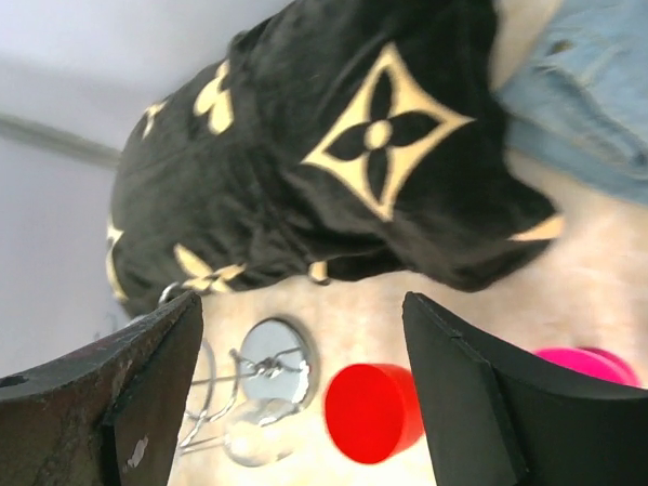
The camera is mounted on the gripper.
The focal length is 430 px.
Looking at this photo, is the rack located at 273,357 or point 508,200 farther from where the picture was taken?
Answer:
the rack located at 273,357
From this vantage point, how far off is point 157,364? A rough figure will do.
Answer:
about 10 centimeters
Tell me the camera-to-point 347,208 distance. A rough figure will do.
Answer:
about 42 centimeters
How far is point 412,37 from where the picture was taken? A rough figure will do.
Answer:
about 38 centimeters
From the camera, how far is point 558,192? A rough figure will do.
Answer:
about 45 centimeters
